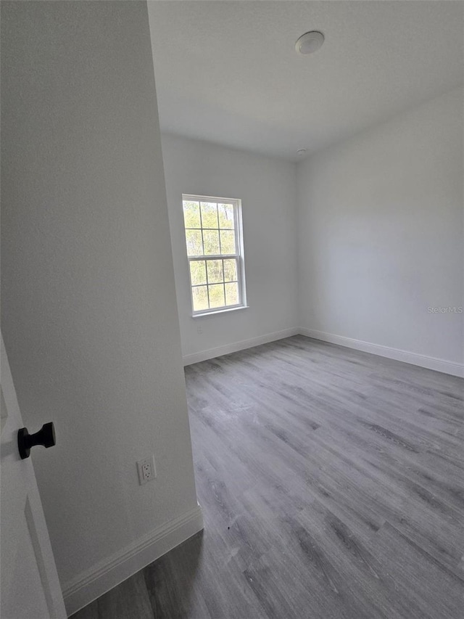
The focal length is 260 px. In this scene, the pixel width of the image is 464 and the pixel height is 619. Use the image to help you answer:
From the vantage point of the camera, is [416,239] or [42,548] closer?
[42,548]

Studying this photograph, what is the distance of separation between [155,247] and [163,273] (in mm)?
106

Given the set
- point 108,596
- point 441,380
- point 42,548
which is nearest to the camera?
point 42,548

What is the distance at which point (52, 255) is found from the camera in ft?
2.89

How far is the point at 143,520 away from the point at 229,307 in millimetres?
2909

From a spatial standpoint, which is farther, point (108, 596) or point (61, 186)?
point (108, 596)

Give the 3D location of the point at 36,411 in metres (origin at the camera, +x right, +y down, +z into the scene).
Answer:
(-0.67, 0.35, 0.90)

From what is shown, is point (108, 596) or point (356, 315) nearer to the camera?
point (108, 596)

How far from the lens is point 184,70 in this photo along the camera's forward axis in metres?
1.97

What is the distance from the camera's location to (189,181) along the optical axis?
3258 millimetres

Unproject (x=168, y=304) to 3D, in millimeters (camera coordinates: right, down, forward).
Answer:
(-270, -22, 1117)

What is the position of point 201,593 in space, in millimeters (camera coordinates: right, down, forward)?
(-124, 1141, 1057)

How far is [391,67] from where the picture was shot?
2.07m

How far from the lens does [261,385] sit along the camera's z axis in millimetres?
2807

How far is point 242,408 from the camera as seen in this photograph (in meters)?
2.39

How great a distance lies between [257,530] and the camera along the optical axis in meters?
1.29

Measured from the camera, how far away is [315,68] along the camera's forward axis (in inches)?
80.4

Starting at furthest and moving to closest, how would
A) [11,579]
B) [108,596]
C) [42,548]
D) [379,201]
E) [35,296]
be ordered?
[379,201]
[108,596]
[35,296]
[42,548]
[11,579]

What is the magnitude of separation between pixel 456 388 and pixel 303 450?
5.96ft

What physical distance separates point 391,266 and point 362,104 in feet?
5.74

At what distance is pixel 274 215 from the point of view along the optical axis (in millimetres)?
4082

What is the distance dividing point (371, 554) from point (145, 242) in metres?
1.66

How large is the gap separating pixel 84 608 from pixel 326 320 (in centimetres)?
385
